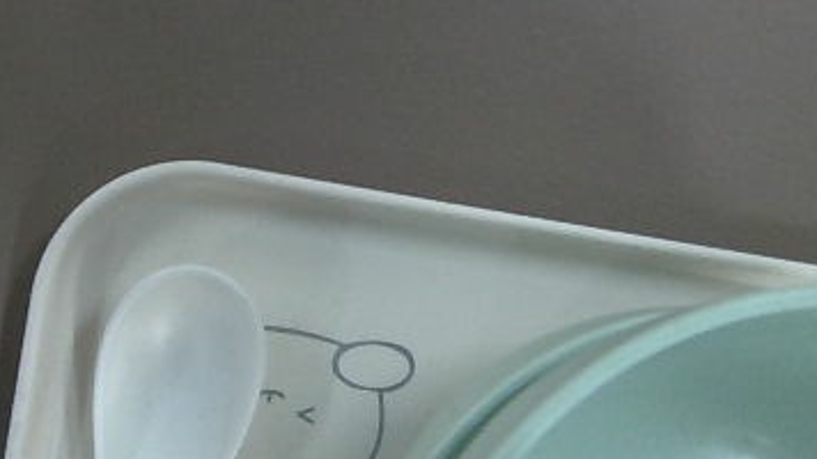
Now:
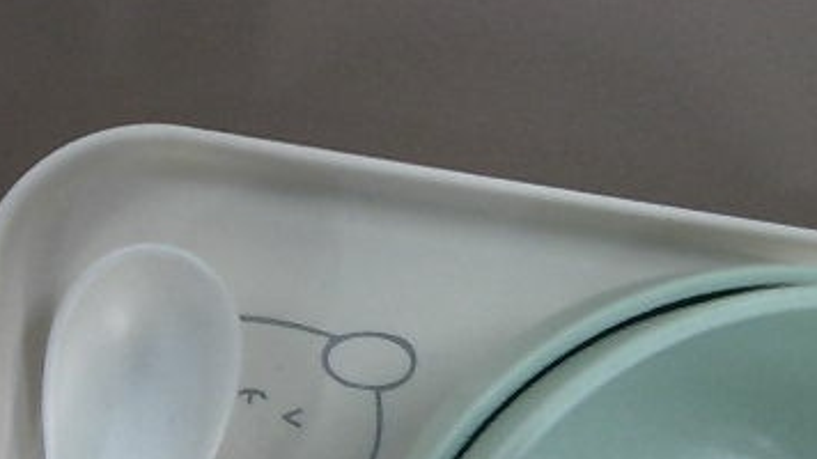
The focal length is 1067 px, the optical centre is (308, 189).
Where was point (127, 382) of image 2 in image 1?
[165, 384]
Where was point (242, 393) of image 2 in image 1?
[263, 393]
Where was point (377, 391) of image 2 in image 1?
[380, 392]
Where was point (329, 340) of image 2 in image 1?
[338, 348]
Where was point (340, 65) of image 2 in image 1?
[352, 108]
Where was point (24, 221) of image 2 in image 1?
[76, 244]
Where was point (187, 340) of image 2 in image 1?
[217, 349]
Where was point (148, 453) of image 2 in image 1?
[182, 446]
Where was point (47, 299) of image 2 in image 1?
[94, 311]
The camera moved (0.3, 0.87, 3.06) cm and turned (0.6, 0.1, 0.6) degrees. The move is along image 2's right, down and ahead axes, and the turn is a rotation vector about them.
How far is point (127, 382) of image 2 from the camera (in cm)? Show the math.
In image 1: (165, 384)
Lens distortion: small
Without the rotation = (165, 384) rotated by (-0.6, -0.1, -0.6) degrees = (165, 397)
Disparity in x = 165 − 127 = 38 px
Pixels from centre = 165 − 308 = -143 px
Depth = (focal length × move right − pixels from centre × move ahead) / disparity = (1067 × 0.3 − (-143) × 3.06) / 38 = (320.1 − (-437.58)) / 38 = 757.68 / 38 = 19.9 cm
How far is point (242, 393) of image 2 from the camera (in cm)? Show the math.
In image 1: (263, 393)
Lens distortion: small
Without the rotation = (263, 393) rotated by (-0.6, -0.1, -0.6) degrees = (263, 405)
Disparity in x = 263 − 242 = 21 px
Pixels from centre = 263 − 308 = -45 px
Depth = (focal length × move right − pixels from centre × move ahead) / disparity = (1067 × 0.3 − (-45) × 3.06) / 21 = (320.1 − (-137.7)) / 21 = 457.8 / 21 = 21.8 cm
